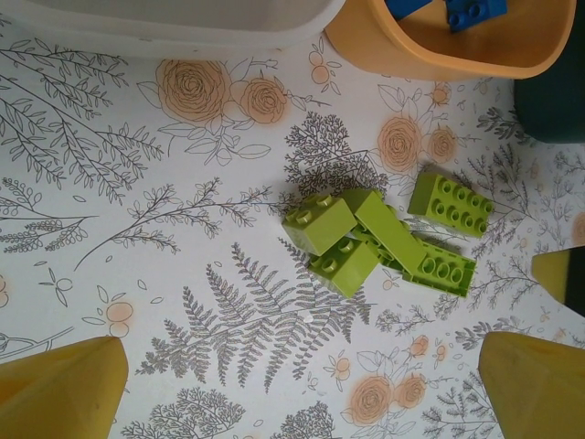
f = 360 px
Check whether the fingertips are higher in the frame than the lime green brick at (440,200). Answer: no
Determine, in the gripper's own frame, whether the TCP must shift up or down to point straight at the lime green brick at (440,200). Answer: down
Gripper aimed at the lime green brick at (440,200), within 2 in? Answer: no
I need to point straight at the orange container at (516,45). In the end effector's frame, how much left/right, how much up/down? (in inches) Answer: right: 5.8; up: 2.9
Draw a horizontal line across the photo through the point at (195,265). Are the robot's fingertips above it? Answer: no
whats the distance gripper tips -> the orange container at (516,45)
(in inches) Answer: 10.2
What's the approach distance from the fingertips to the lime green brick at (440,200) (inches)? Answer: 6.5
